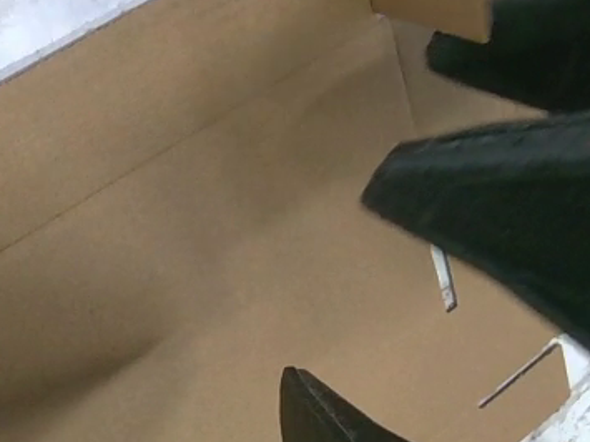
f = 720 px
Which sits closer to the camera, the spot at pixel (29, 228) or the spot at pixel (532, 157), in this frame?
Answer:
The spot at pixel (532, 157).
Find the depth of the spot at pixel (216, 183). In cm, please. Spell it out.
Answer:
Seventeen centimetres.
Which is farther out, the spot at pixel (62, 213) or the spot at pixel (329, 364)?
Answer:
The spot at pixel (329, 364).
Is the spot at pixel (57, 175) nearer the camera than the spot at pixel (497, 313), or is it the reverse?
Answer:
The spot at pixel (57, 175).
